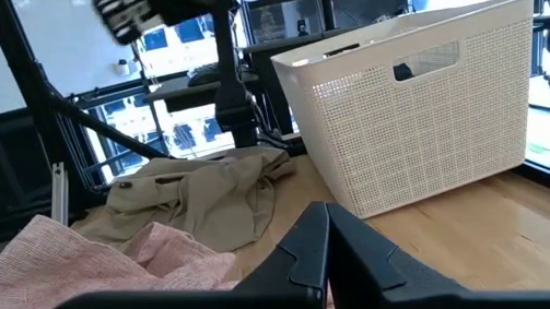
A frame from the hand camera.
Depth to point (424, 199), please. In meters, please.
0.482m

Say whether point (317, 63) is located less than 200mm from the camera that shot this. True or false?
false

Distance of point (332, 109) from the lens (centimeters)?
39.8cm

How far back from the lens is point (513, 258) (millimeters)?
344mm

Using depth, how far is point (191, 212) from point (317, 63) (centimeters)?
29.9cm

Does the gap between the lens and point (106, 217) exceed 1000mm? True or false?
false

